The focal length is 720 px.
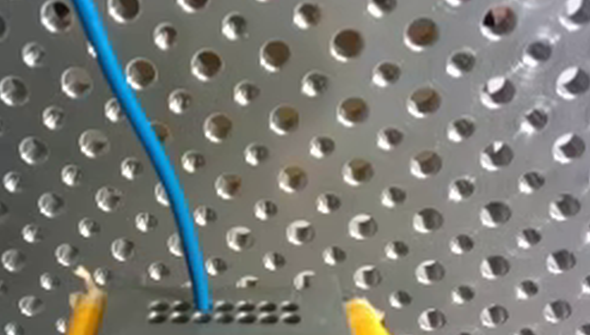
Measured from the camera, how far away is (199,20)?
0.204 metres

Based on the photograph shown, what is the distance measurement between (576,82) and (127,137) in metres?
0.132

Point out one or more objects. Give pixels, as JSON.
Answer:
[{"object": "blue cable", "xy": [125, 106]}]

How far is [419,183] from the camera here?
0.743 feet

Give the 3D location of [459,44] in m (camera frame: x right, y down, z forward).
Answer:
(0.045, -0.034, 0.207)

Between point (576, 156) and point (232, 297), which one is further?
point (576, 156)

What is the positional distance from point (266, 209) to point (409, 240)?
0.047 m

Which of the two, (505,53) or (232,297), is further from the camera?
(505,53)

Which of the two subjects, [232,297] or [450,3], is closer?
[232,297]

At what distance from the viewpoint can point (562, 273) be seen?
24.2 cm

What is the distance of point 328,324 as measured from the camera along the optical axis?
0.391 feet

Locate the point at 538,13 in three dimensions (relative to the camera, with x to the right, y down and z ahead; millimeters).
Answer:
(64, -41, 204)

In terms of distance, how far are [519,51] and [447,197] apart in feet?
0.157

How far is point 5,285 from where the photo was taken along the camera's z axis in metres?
0.246

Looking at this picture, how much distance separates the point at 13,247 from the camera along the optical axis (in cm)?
23.8

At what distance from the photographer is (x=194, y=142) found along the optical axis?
22.1cm

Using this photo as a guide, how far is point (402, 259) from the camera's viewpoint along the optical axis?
9.43 inches
